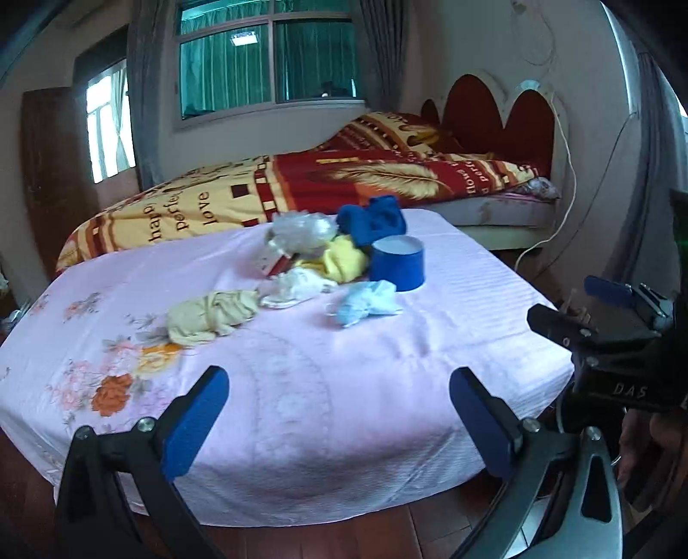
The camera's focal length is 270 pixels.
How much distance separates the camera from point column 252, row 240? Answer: Around 52.2 cm
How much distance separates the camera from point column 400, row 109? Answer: Around 170.3 cm
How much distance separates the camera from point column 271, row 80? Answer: Around 150.1 cm
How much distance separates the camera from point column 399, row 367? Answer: Around 23.0 cm
